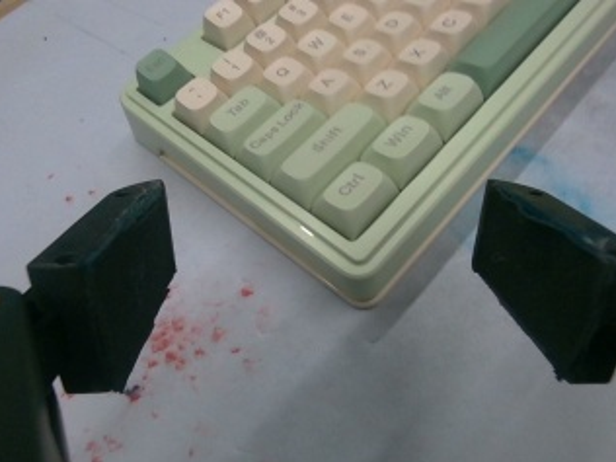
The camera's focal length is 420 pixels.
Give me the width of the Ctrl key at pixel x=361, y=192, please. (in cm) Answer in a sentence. The real-world width of the Ctrl key at pixel x=361, y=192 is close to 2.2 cm.
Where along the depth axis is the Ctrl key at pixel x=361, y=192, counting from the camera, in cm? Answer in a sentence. Measured from the camera, the Ctrl key at pixel x=361, y=192 is 12.7 cm away.
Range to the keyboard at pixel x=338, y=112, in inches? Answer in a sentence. The distance between the lens and the keyboard at pixel x=338, y=112 is 5.7 in.
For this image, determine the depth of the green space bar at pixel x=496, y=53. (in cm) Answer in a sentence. Seen from the camera, the green space bar at pixel x=496, y=53 lies at a depth of 14.4 cm.
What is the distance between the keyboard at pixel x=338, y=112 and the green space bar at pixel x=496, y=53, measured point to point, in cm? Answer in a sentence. The distance from the keyboard at pixel x=338, y=112 to the green space bar at pixel x=496, y=53 is 5.8 cm.
